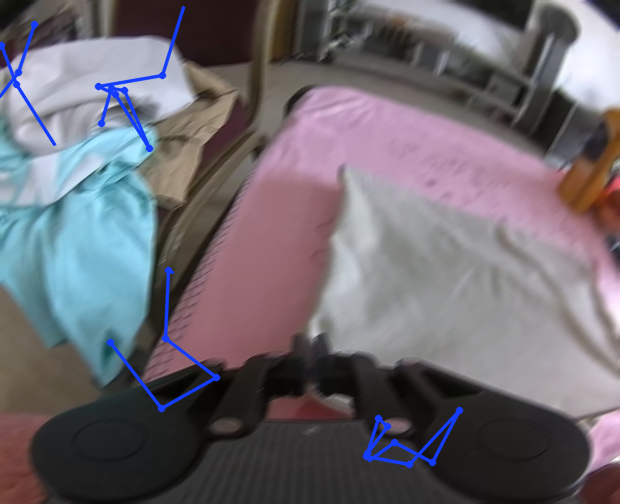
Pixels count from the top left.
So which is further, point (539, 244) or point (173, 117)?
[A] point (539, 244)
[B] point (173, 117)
A
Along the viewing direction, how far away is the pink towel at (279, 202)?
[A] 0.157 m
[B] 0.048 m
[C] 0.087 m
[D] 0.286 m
D
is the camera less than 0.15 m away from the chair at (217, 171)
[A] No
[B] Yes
A
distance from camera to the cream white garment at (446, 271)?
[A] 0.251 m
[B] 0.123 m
A
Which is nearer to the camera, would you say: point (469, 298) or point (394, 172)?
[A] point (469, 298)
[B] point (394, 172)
A
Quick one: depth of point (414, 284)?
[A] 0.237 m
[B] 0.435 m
A
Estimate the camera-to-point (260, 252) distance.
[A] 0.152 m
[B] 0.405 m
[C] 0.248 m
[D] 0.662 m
C
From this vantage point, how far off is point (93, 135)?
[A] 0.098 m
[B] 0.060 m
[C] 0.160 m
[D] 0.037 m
C
